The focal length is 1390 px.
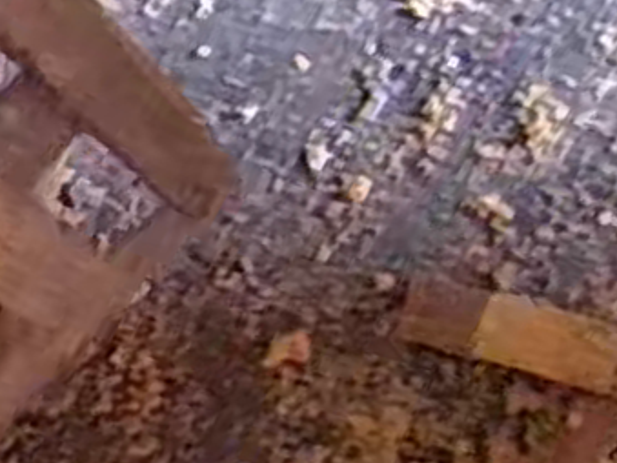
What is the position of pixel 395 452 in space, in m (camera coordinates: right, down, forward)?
(0.037, 0.093, 0.579)

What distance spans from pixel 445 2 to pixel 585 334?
0.573 feet

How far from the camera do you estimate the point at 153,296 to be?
0.613m

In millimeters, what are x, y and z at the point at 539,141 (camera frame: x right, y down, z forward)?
(105, -41, 626)

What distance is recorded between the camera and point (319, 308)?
1.980 ft

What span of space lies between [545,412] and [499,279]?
63 millimetres

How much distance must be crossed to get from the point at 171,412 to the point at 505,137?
192 mm

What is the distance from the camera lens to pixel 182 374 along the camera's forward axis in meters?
0.599

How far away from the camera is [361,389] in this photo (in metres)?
0.590

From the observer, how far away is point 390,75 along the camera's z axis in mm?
643

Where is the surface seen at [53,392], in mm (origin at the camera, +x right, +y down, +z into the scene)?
(-108, 69, 599)

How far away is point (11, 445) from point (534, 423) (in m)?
0.220

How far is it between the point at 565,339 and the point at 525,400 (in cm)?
3.2

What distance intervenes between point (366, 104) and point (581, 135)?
0.099 meters

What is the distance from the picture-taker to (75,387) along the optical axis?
1.967 feet

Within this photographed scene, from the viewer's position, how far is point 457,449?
577 millimetres

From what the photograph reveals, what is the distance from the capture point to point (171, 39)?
654 millimetres

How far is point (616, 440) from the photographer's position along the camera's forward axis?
570 millimetres
